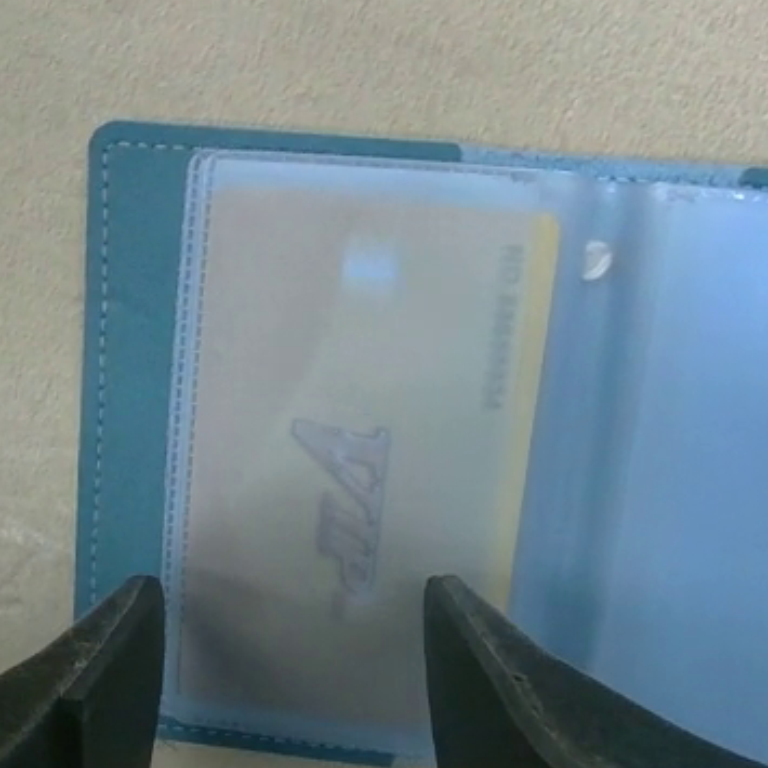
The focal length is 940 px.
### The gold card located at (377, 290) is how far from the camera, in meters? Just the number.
0.153

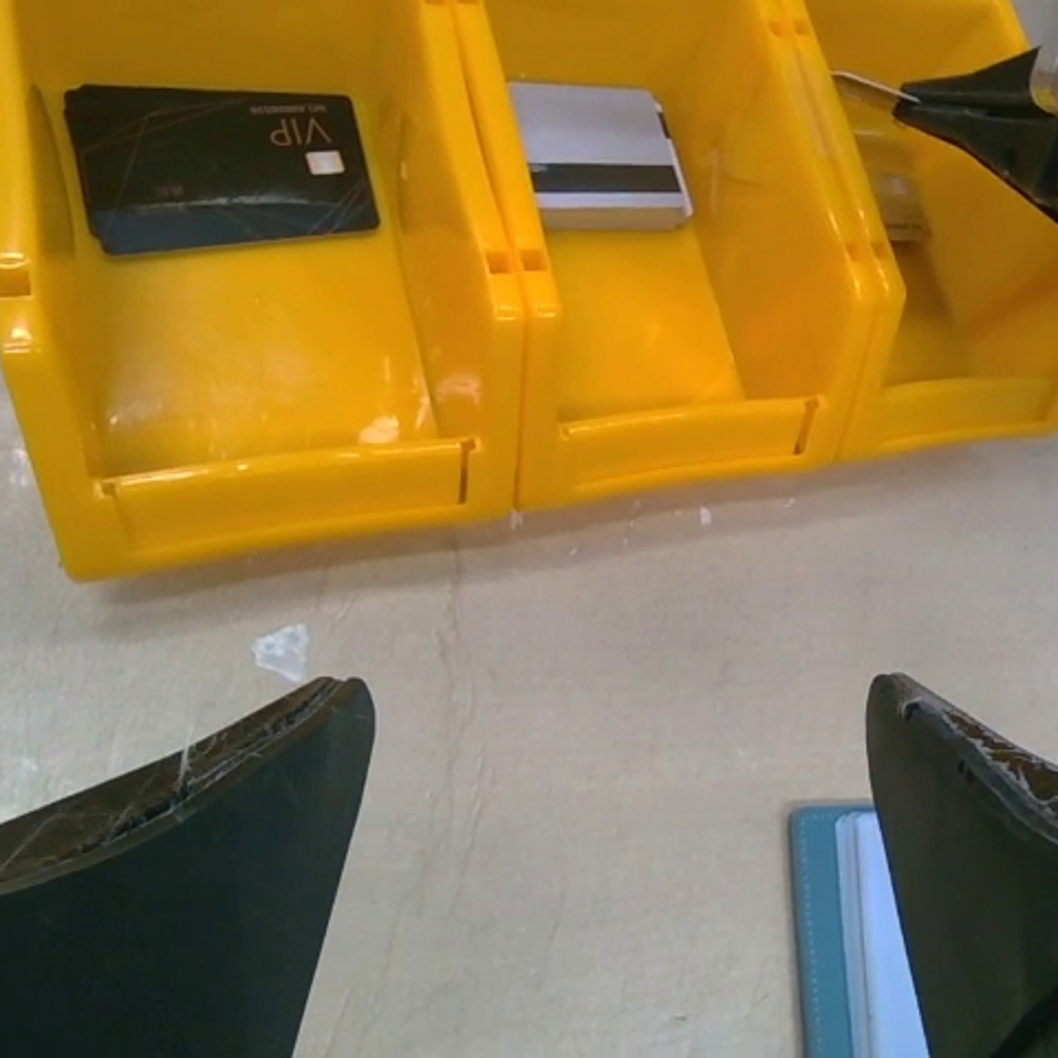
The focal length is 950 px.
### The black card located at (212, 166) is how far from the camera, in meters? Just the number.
0.306

